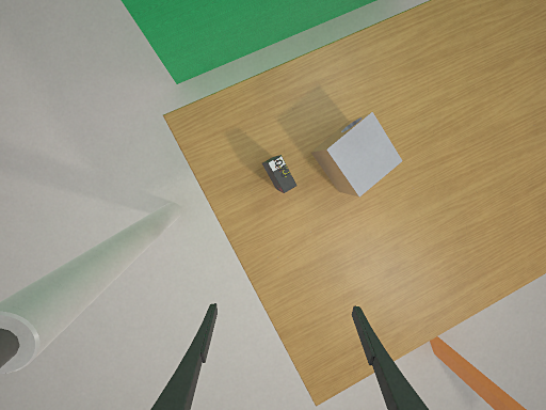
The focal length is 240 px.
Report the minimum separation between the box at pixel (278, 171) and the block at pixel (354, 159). approximately 5.3 cm
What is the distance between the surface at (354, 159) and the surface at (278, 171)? approximately 9.9 cm
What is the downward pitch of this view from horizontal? approximately 77 degrees
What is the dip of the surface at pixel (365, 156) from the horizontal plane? approximately 0 degrees
